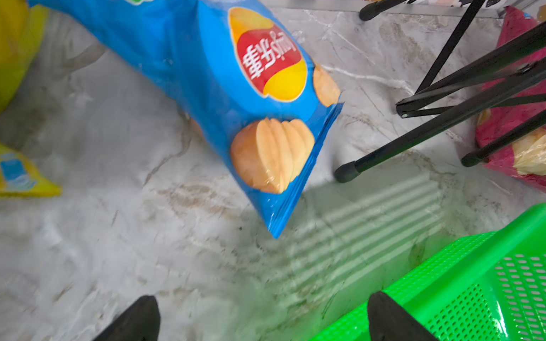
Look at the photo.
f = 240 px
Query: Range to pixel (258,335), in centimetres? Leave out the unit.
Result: 20.4
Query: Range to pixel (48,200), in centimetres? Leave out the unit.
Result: 16.3
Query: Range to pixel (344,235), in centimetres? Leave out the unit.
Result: 25.8
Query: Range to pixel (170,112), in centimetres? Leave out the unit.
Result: 20.9
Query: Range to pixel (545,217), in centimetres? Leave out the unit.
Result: 24.0
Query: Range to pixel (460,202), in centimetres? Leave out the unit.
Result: 34.9
